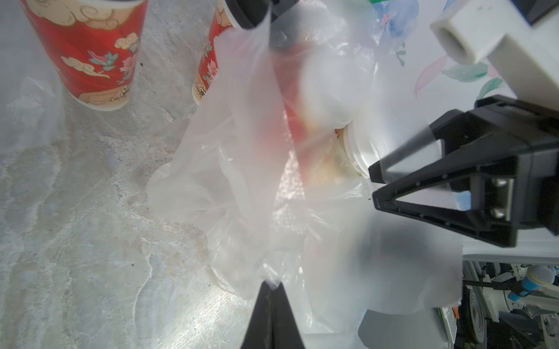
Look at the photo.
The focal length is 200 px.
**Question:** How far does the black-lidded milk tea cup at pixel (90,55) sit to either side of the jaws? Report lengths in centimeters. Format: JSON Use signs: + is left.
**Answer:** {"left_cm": 14.7}

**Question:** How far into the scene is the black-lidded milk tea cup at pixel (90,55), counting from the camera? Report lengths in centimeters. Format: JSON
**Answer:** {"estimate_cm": 15.5}

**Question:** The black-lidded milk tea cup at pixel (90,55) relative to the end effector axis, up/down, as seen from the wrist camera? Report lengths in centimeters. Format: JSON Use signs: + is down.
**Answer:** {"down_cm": -10.0}

